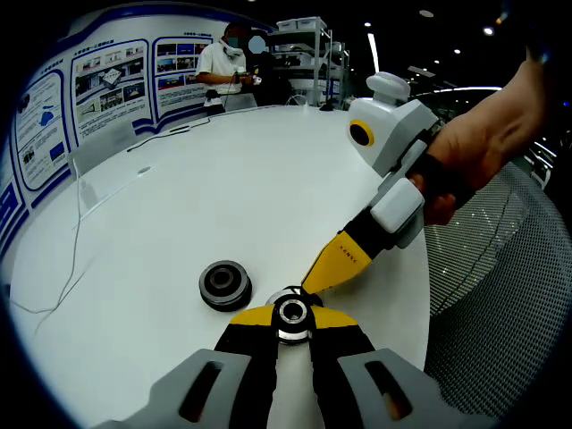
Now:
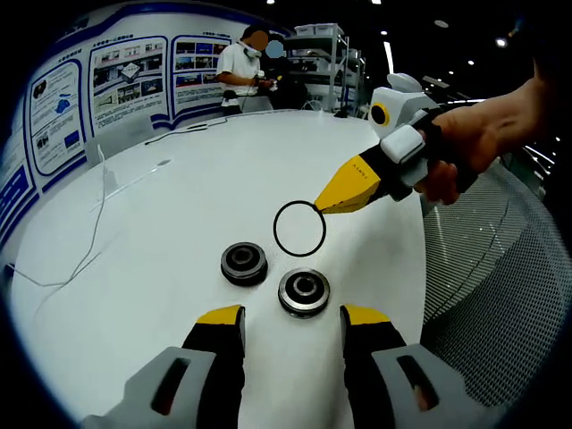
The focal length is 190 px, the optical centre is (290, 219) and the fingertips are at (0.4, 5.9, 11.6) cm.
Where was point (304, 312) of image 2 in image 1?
[292, 341]
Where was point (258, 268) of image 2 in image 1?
[240, 292]
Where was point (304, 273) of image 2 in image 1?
[292, 296]
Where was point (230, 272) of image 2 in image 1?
[209, 298]
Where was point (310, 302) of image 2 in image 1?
[299, 331]
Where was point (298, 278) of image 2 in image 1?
[284, 302]
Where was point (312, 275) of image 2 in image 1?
[301, 298]
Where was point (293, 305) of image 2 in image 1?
[281, 334]
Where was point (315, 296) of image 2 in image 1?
[305, 323]
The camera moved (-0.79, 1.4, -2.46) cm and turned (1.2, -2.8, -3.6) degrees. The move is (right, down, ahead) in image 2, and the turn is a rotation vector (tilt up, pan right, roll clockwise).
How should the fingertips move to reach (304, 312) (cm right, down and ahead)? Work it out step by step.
In image 1: (292, 341)
Lens distortion: too large to triangulate
Depth by eye ≈ 13.3 cm
Right of the camera ≈ 1.1 cm
Down from the camera ≈ 7.2 cm
Offset = (right, down, depth) − fingertips = (1.1, 7.2, 13.3) − (0.4, 5.9, 11.6) = (0.7, 1.3, 1.7) cm
Between the fingers? no
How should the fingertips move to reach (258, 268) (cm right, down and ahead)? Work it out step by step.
In image 1: (240, 292)
Lens distortion: too large to triangulate
Depth by eye ≈ 16.0 cm
Right of the camera ≈ -2.7 cm
Down from the camera ≈ 4.3 cm
Offset = (right, down, depth) − fingertips = (-2.7, 4.3, 16.0) − (0.4, 5.9, 11.6) = (-3.1, -1.6, 4.4) cm
Between the fingers? no
